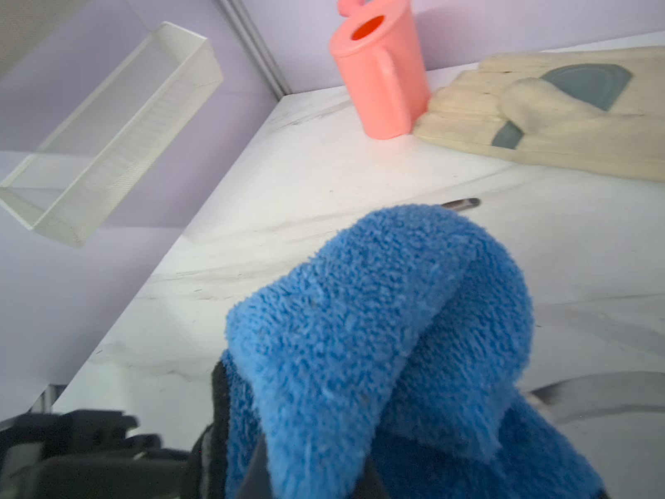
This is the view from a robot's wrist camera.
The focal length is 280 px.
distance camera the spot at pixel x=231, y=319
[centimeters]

Around 8.4 centimeters.

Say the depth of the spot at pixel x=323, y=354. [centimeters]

6.5 centimeters or so.

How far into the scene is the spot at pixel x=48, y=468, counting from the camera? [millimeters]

It's about 87 millimeters away.

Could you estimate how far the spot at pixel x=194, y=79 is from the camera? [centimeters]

Its depth is about 39.2 centimeters.

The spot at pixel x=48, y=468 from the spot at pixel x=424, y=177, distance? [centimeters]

About 33.6 centimeters apart.

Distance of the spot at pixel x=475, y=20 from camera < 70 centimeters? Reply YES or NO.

YES

